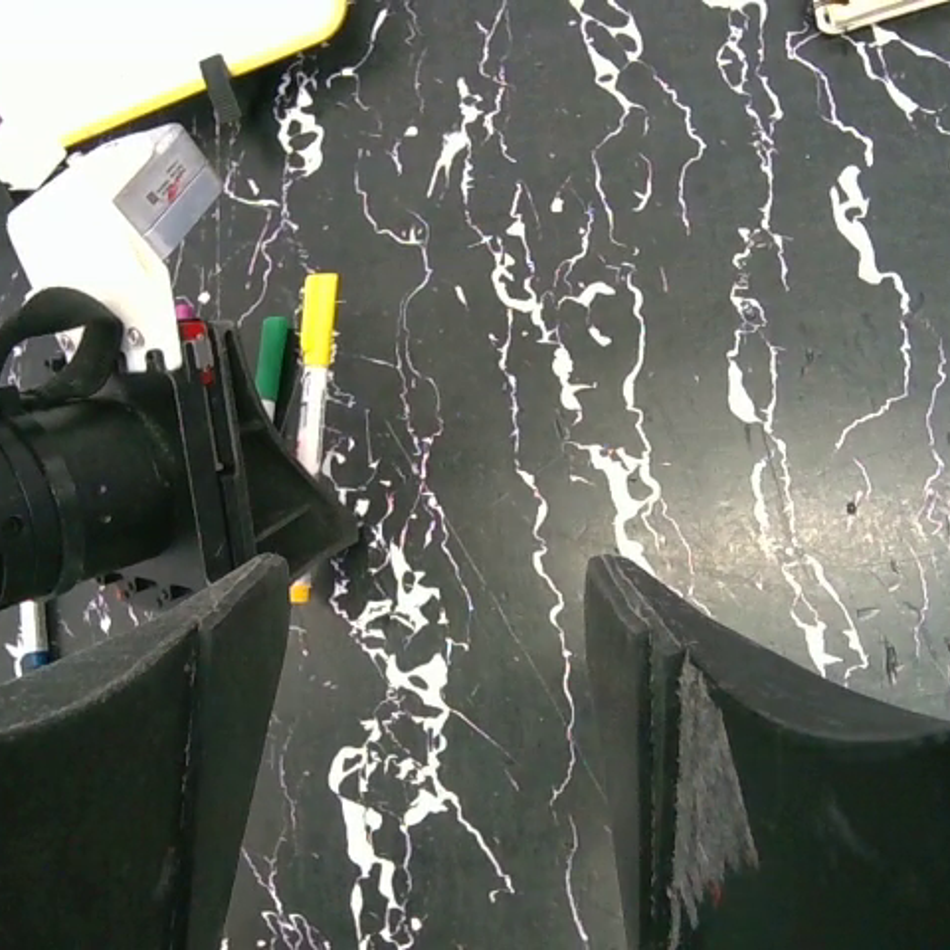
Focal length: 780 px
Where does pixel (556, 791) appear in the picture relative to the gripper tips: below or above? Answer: In the picture, pixel (556, 791) is below the gripper tips.
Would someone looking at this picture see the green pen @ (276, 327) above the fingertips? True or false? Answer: True.
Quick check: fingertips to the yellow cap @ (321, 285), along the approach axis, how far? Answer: 21.4 centimeters from the fingertips.
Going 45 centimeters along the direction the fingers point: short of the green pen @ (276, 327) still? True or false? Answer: false
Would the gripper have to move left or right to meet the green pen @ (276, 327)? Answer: Easy: left.
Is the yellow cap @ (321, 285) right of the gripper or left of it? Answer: The answer is left.
